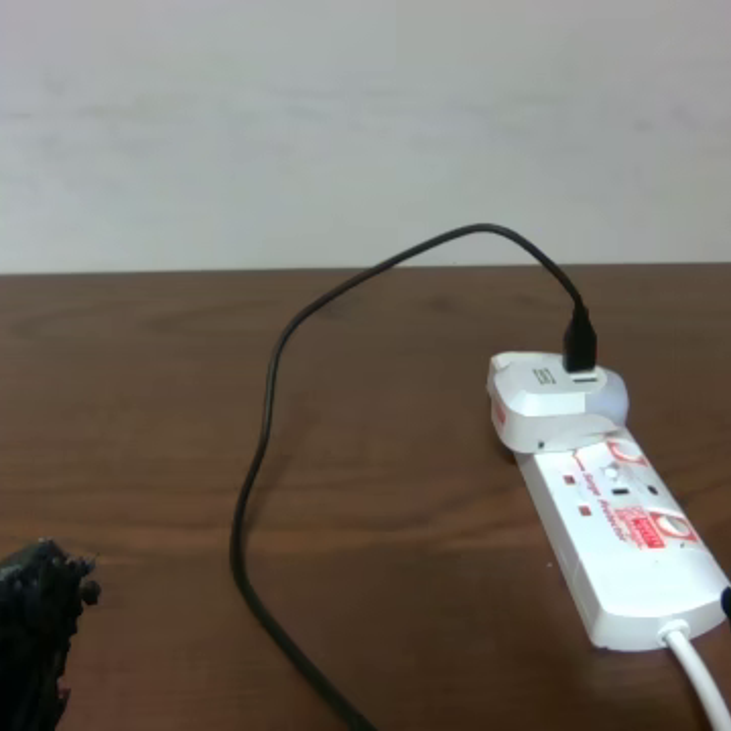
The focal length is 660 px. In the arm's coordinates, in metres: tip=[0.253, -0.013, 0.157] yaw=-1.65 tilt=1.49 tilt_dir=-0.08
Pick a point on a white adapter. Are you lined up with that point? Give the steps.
White adapter: at (553, 396)
Going straight down, the gripper lands: below the picture
Gap right in the picture ≈ 0.084 m
Gap up in the picture ≈ 0.225 m
Picture right, in the arm's axes = (cos(yaw), sin(yaw)) = (cos(-1.65), sin(-1.65)) = (-0.079, -0.997)
Picture up, in the arm's axes = (-sin(yaw), cos(yaw)) = (0.997, -0.079)
Move = gap right × picture right + gap up × picture up = 0.084 × (-0.079, -0.997) + 0.225 × (0.997, -0.079) = (0.218, -0.102) m
Target = tip + move = (0.253, -0.013) + (0.218, -0.102) = (0.471, -0.115) m
Length of the move = √(0.218² + (-0.102)²) = 0.241 m
Lined up (within 0.02 m)? 0.241 ≥ 0.02, so no
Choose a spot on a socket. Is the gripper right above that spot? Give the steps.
Socket: at (620, 516)
Going straight down, the gripper lands: below the picture
Gap right in the picture ≈ 0.108 m
Gap up in the picture ≈ 0.171 m
Picture right, in the arm's axes = (cos(yaw), sin(yaw)) = (cos(-1.65), sin(-1.65)) = (-0.079, -0.997)
Picture up, in the arm's axes = (-sin(yaw), cos(yaw)) = (0.997, -0.079)
Move = gap right × picture right + gap up × picture up = 0.108 × (-0.079, -0.997) + 0.171 × (0.997, -0.079) = (0.162, -0.121) m
Target = tip + move = (0.253, -0.013) + (0.162, -0.121) = (0.415, -0.134) m
Length of the move = √(0.162² + (-0.121)²) = 0.202 m
Lined up (within 0.02 m)? 0.202 ≥ 0.02, so no
